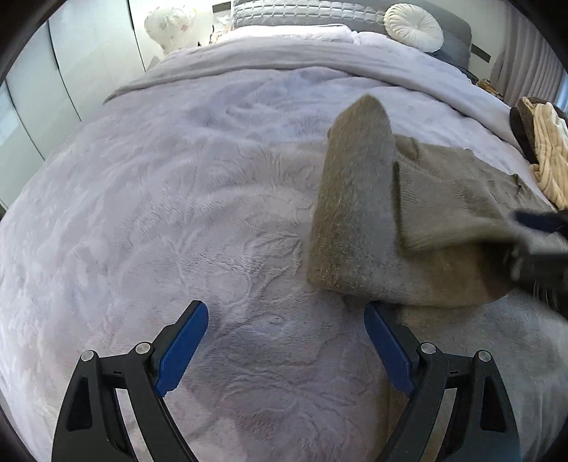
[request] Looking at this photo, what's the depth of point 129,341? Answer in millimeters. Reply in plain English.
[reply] Along the camera's viewing axis, point 129,341 is 104 mm out.
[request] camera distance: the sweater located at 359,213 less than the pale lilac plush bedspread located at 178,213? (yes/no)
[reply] yes
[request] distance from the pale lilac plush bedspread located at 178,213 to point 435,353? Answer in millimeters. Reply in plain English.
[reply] The actual distance between the pale lilac plush bedspread located at 178,213 and point 435,353 is close to 177 mm.
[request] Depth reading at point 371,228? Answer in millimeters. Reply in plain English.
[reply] Point 371,228 has a depth from the camera of 115 mm.
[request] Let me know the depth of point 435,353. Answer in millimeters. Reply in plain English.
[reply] From where the picture was taken, point 435,353 is about 62 mm away.
